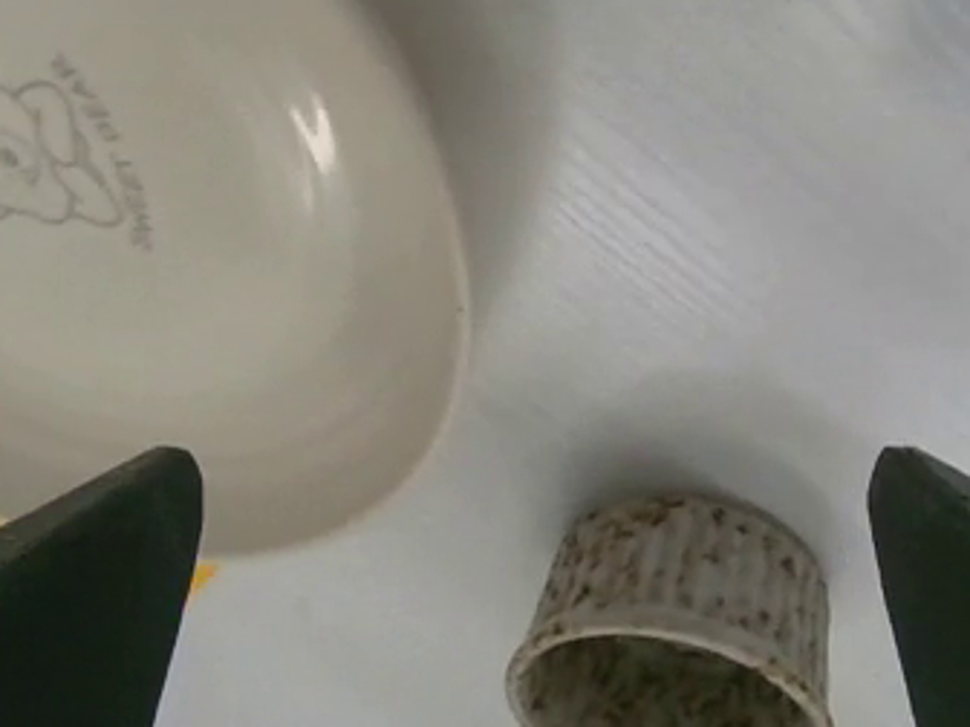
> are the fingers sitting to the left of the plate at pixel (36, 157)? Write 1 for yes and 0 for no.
0
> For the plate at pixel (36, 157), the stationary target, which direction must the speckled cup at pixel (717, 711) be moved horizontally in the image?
Left.
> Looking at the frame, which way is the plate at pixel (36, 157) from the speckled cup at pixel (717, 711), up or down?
Up.
